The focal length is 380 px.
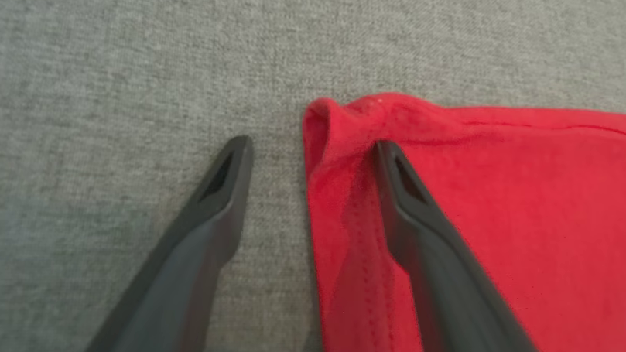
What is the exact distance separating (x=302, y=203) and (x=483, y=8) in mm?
92

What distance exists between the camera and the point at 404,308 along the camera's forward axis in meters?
0.100

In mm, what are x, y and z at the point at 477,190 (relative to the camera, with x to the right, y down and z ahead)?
(47, 4, 112)

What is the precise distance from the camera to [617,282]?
0.416 feet

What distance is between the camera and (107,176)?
0.262 ft

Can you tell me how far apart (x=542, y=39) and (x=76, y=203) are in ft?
0.504

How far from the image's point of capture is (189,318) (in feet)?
0.221

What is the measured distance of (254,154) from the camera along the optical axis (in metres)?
0.091

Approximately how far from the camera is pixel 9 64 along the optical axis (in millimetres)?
75

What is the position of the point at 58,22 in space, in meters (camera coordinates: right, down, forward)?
(-0.057, -0.034, 0.078)

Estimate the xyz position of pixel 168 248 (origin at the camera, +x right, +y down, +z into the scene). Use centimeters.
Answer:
(-2.7, 1.3, 7.1)

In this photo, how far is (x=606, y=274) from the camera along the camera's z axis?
0.412 feet

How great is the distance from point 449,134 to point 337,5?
4.9cm

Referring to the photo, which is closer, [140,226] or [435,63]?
[140,226]

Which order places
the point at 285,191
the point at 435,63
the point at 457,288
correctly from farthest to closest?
the point at 435,63 → the point at 285,191 → the point at 457,288

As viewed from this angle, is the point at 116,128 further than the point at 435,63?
No

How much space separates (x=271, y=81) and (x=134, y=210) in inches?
1.73

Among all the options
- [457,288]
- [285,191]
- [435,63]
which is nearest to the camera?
[457,288]

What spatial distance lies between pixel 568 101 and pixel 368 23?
0.263 ft

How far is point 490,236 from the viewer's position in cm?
11.1

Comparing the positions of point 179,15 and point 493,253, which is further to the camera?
point 493,253

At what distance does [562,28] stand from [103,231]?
0.165 meters

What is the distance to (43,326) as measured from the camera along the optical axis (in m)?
0.074
